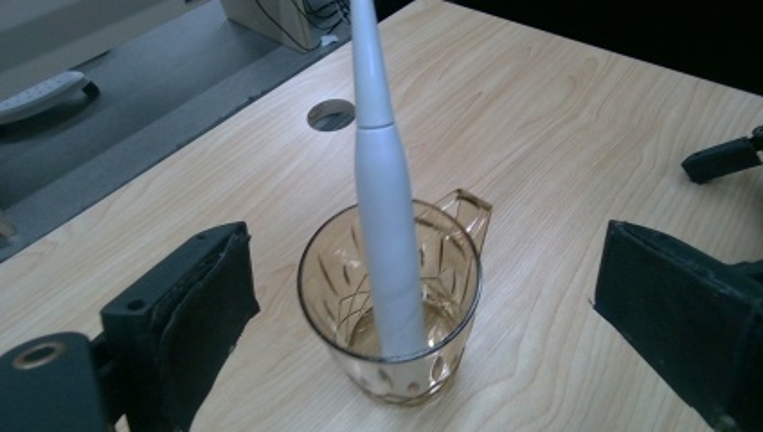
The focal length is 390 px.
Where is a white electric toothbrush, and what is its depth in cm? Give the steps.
Position in the image: (382, 182)
Edges: (356, 180), (406, 174)
Size in pixels = √((406 - 356)² + (180 - 174)²) = 50 px
Physical size ≈ 2.1 cm
Depth = focal length · physical size / size in pixels = 390 · 2.1 / 50 = 16.4 cm
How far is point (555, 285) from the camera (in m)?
0.258
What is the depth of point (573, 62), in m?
0.403
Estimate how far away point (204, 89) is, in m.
1.478
